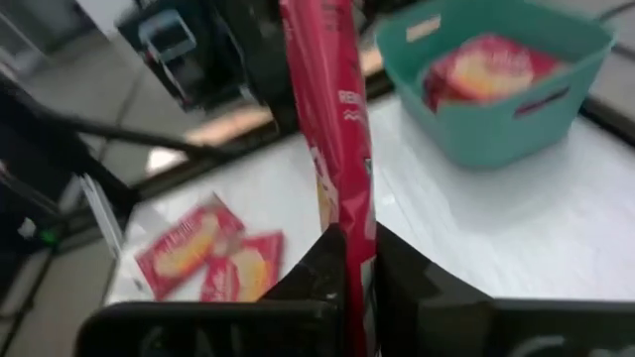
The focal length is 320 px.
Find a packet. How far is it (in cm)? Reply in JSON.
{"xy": [199, 238], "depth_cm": 48.5}
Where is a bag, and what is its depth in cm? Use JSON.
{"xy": [322, 56], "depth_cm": 9.1}
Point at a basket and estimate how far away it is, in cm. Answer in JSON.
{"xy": [486, 135], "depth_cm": 35.2}
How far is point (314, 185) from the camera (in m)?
0.494
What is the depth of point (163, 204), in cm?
60.2
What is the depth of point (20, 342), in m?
1.697
